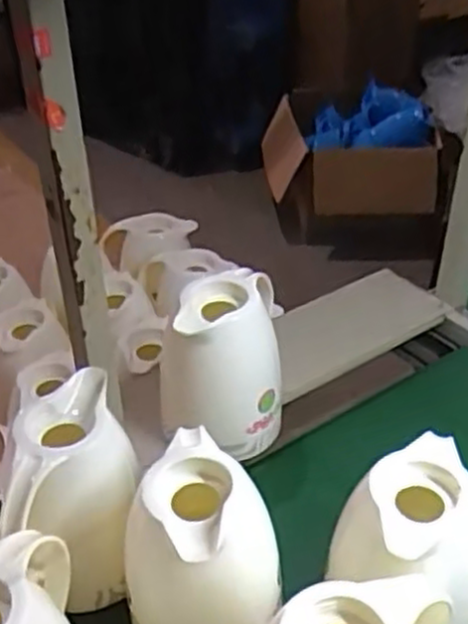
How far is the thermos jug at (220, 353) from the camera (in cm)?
89.7
